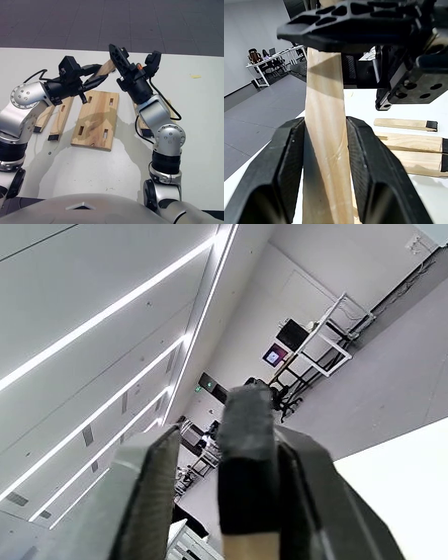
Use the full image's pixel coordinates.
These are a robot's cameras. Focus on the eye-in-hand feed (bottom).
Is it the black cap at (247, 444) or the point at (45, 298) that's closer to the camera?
The black cap at (247, 444) is nearer the lens.
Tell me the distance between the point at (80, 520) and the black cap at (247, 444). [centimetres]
Somewhere around 3.8 cm.
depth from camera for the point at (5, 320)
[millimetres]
Looks like 2239 mm.
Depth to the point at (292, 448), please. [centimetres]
I'd estimate 7.8 cm.
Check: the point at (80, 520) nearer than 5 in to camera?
Yes.
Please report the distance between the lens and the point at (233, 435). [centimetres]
It's 7.4 cm away.
